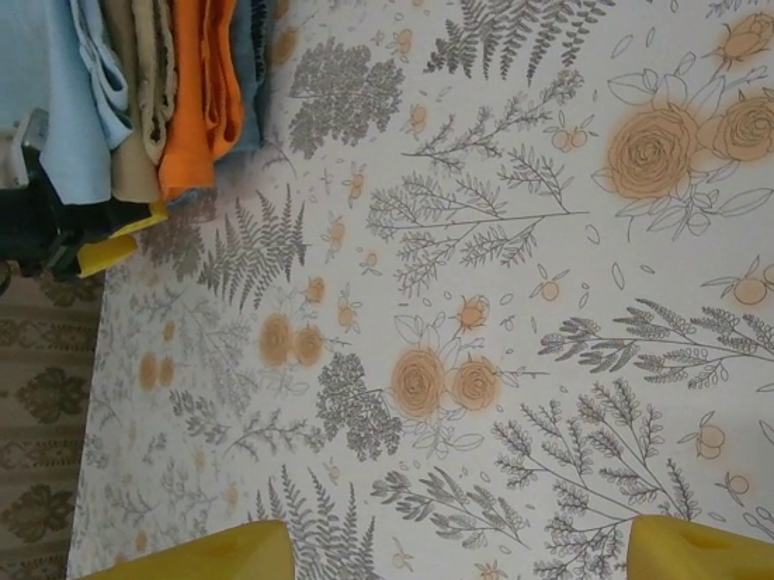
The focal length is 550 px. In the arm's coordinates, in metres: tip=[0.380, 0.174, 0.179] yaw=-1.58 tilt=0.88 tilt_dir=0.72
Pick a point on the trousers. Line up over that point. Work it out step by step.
Trousers: pixel (77, 84)
Spot straight below the gripper: (709, 476)
Gap right in the picture ≈ -0.346 m
Gap up in the picture ≈ 0.256 m
Picture right, in the arm's axes = (cos(yaw), sin(yaw)) = (cos(-1.58), sin(-1.58)) = (-0.009, -1.000)
Picture up, in the arm's axes = (-sin(yaw), cos(yaw)) = (1.000, -0.009)
Move = gap right × picture right + gap up × picture up = -0.346 × (-0.009, -1.000) + 0.256 × (1.000, -0.009) = (0.259, 0.344) m
Goal = tip + move = (0.380, 0.174) + (0.259, 0.344) = (0.639, 0.518) m
Length of the move = √(0.259² + 0.344²) = 0.431 m
Already lined up (within 0.02 m)? 0.431 ≥ 0.02, so no
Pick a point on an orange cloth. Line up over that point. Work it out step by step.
Orange cloth: pixel (197, 84)
Spot straight below the gripper: (709, 476)
Gap right in the picture ≈ -0.310 m
Gap up in the picture ≈ 0.273 m
Picture right, in the arm's axes = (cos(yaw), sin(yaw)) = (cos(-1.58), sin(-1.58)) = (-0.009, -1.000)
Picture up, in the arm's axes = (-sin(yaw), cos(yaw)) = (1.000, -0.009)
Move = gap right × picture right + gap up × picture up = -0.310 × (-0.009, -1.000) + 0.273 × (1.000, -0.009) = (0.276, 0.308) m
Goal = tip + move = (0.380, 0.174) + (0.276, 0.308) = (0.656, 0.482) m
Length of the move = √(0.276² + 0.308²) = 0.414 m
Already lined up (within 0.02 m)? 0.414 ≥ 0.02, so no
